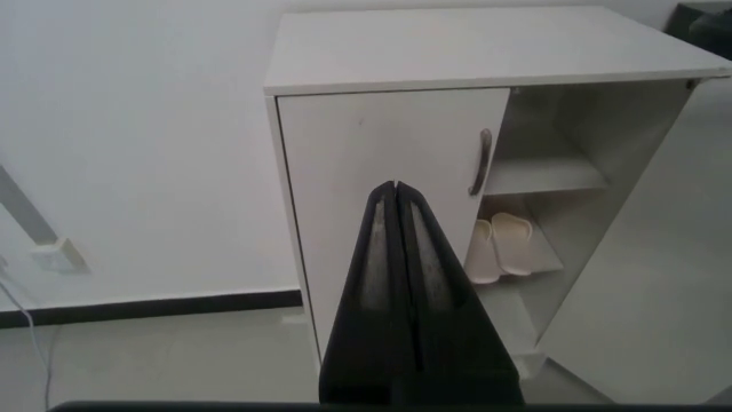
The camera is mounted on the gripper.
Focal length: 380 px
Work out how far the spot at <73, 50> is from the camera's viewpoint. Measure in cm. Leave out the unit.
53.5
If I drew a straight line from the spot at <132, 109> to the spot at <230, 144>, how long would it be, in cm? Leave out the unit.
15.6
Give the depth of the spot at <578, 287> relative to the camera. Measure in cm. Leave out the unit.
63.6
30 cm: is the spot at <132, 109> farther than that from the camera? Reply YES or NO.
YES
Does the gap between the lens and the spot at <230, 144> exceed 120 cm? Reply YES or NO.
NO
